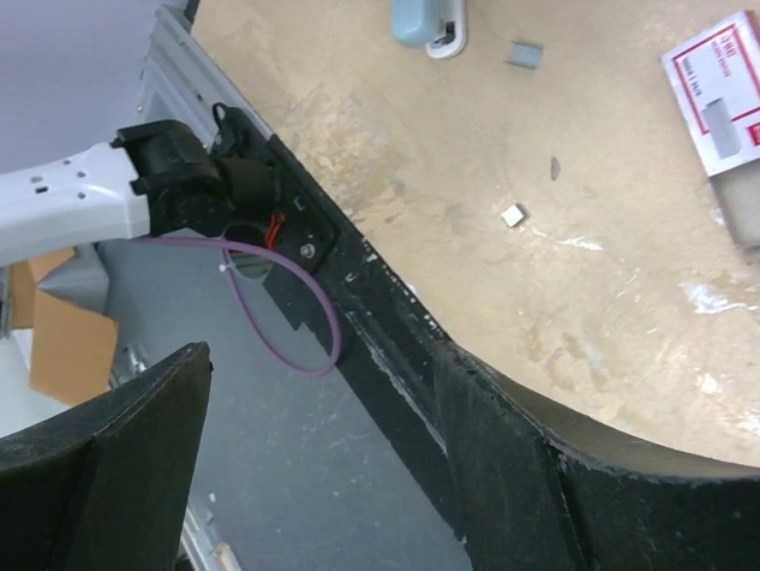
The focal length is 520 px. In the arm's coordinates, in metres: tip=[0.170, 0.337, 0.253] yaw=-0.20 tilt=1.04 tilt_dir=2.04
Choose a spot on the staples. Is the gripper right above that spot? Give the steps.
Staples: pixel (526, 55)
Spot straight below the gripper: (606, 312)
Offset right in the picture: about -0.048 m
Offset up in the picture: about 0.161 m
Picture right, in the arm's axes = (cos(yaw), sin(yaw)) = (cos(-0.20), sin(-0.20)) = (0.980, -0.199)
Picture up, in the arm's axes = (-sin(yaw), cos(yaw)) = (0.199, 0.980)
Move = offset right * picture right + offset up * picture up = -0.048 * (0.980, -0.199) + 0.161 * (0.199, 0.980) = (-0.015, 0.167) m
New position = tip + move = (0.170, 0.337) + (-0.015, 0.167) = (0.155, 0.504) m
Distance to move = sqrt((-0.015)^2 + 0.167^2) = 0.168 m
Lined up (within 0.02 m)? 0.168 >= 0.02, so no
